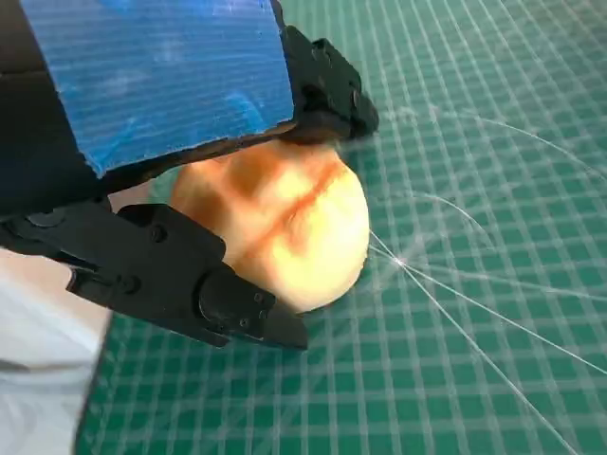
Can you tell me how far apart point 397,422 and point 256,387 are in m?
0.05

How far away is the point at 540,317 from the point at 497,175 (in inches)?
2.47

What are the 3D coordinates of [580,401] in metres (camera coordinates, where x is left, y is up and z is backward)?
(-0.082, -0.050, -0.108)

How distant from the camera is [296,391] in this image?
128mm

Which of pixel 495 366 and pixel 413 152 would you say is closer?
pixel 495 366

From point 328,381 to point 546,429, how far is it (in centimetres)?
6.5

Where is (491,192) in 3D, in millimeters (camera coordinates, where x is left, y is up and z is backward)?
(-79, 15, -154)

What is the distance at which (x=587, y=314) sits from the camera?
0.12 m

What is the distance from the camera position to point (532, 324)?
12.2 centimetres

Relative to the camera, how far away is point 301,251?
0.12m

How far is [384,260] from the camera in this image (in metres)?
0.15

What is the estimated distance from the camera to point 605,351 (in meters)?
0.11

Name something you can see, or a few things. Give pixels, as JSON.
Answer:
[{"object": "round golden bun", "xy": [285, 223]}]

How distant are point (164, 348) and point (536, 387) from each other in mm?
132

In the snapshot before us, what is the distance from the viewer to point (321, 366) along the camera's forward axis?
13.1 centimetres

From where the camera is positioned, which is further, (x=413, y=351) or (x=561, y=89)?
(x=561, y=89)

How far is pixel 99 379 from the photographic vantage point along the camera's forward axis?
0.485 feet
